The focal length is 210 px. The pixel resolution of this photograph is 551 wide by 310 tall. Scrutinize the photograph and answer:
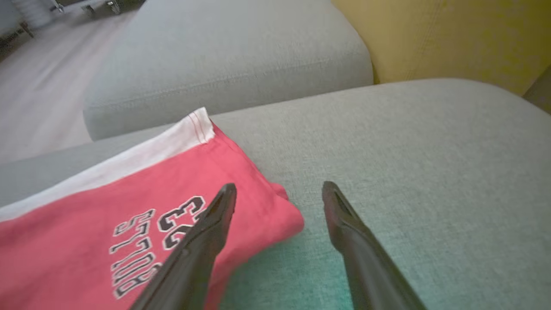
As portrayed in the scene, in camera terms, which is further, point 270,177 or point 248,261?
point 270,177

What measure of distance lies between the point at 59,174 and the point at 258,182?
0.214m

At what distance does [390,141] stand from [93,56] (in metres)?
1.859

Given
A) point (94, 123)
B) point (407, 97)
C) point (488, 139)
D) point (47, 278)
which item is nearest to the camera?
point (47, 278)

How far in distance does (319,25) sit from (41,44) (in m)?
2.564

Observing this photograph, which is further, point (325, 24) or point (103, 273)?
point (325, 24)

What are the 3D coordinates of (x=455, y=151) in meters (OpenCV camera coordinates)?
(0.145, -0.017, 0.168)

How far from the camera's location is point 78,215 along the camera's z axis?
0.144 m

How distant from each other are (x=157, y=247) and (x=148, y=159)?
3.47 inches

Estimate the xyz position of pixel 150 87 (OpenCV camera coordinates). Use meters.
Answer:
(-0.206, -0.140, 0.345)

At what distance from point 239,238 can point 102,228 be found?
96mm

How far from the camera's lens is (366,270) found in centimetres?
6.4

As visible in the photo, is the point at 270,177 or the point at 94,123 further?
the point at 94,123

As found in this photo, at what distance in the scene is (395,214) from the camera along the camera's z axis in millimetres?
139

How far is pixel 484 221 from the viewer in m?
0.131

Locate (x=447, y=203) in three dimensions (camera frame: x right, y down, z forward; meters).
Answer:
(0.116, 0.021, 0.141)

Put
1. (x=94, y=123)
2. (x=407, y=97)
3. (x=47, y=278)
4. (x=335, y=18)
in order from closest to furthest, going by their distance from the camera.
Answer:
(x=47, y=278) < (x=407, y=97) < (x=94, y=123) < (x=335, y=18)

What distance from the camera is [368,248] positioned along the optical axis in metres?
0.069

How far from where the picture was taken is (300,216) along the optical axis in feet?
0.391

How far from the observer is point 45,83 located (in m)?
1.194

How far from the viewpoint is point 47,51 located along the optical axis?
1528mm

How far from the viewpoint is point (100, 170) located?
0.172 metres
